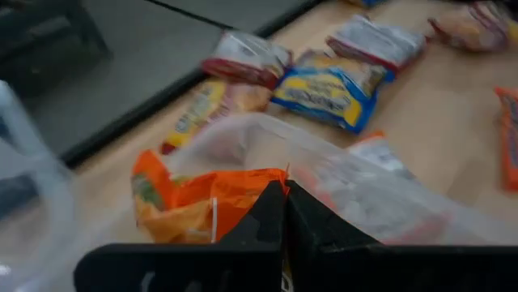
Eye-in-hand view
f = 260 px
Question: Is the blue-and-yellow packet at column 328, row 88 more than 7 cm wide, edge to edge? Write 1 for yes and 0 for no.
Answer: 1

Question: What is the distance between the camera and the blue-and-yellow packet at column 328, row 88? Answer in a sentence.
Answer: The depth is 35 cm.

